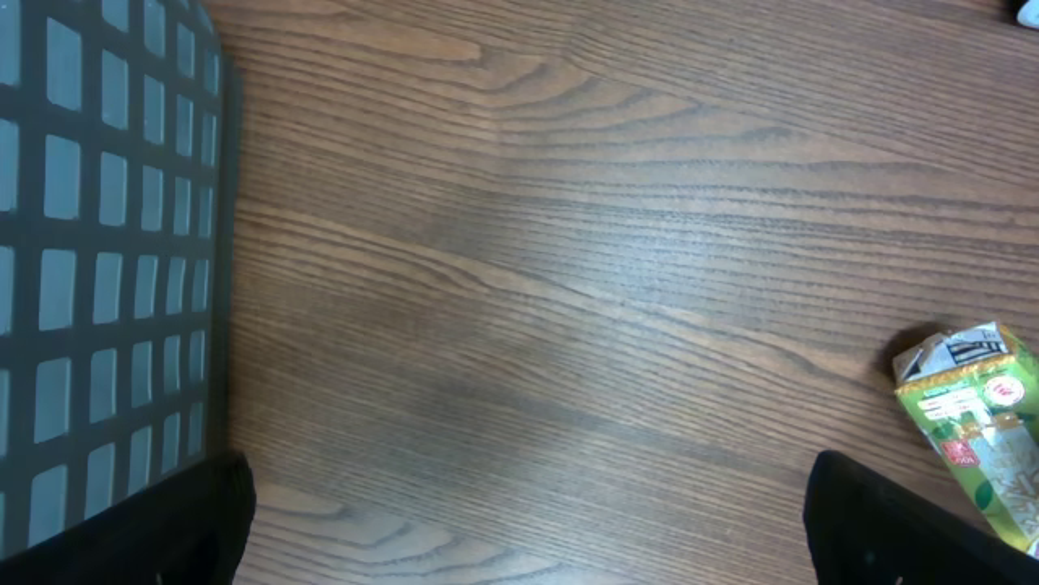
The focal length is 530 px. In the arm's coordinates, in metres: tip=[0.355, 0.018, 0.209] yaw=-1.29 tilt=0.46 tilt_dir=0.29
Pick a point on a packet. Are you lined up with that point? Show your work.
Packet: at (968, 372)
Spot straight below the gripper: (521, 352)
Error right in the image ~ 0.228 m
Error up in the image ~ -0.004 m
Image right, in the arm's axes = (cos(yaw), sin(yaw)) = (cos(-1.29), sin(-1.29)) = (0.277, -0.961)
Image up, in the arm's axes = (-sin(yaw), cos(yaw)) = (0.961, 0.277)
Move = error right * image right + error up * image up = 0.228 * (0.277, -0.961) + (-0.004) * (0.961, 0.277) = (0.059, -0.220) m
Goal = tip + move = (0.355, 0.018) + (0.059, -0.220) = (0.414, -0.202) m
Distance to move = sqrt(0.059**2 + (-0.220)**2) = 0.228 m
Lined up (within 0.02 m)? 0.228 >= 0.02, so no
